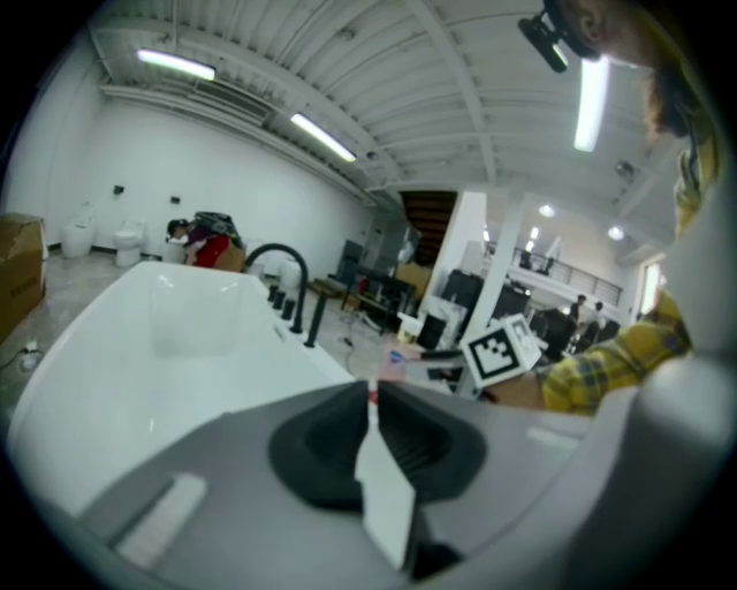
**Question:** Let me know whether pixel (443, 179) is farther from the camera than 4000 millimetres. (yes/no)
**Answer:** no

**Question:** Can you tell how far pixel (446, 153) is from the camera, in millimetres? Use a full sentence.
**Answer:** The z-distance from the camera to pixel (446, 153) is 2014 millimetres.

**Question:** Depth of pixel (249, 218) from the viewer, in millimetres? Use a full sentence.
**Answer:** Measured from the camera, pixel (249, 218) is 2664 millimetres away.

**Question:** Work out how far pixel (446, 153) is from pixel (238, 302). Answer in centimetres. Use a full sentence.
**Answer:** Going straight from pixel (446, 153) to pixel (238, 302) covers 308.2 centimetres.

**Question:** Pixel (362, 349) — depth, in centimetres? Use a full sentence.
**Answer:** Looking through the camera, pixel (362, 349) is about 182.6 centimetres away.

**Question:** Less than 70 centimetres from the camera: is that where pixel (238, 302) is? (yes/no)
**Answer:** no

